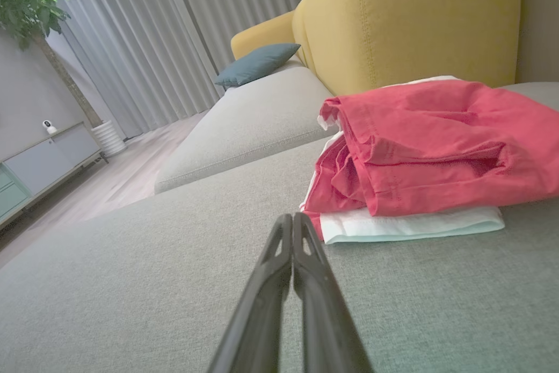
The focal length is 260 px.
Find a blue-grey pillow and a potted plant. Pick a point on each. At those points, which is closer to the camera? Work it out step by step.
Blue-grey pillow: pixel (257, 63), depth ≈ 158.6 cm
Potted plant: pixel (15, 9), depth ≈ 233.1 cm
Compare the depths: 158.6 < 233.1
Closer: blue-grey pillow
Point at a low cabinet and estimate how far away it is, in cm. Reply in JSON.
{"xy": [10, 173], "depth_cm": 191.3}
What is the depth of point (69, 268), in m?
0.346
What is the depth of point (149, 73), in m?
3.480
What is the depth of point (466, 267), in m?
0.171
